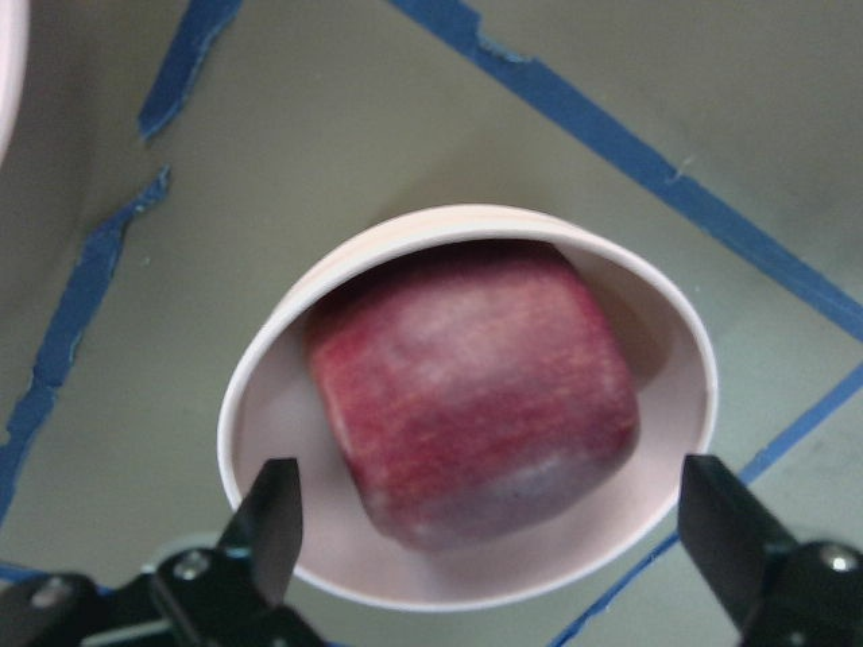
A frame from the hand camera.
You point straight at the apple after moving 0.2in to the left and 1.2in up.
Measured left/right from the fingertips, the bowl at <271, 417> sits 2.3in to the left.
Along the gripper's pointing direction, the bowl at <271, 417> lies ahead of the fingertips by 0.4in.
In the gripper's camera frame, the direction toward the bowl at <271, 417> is up.
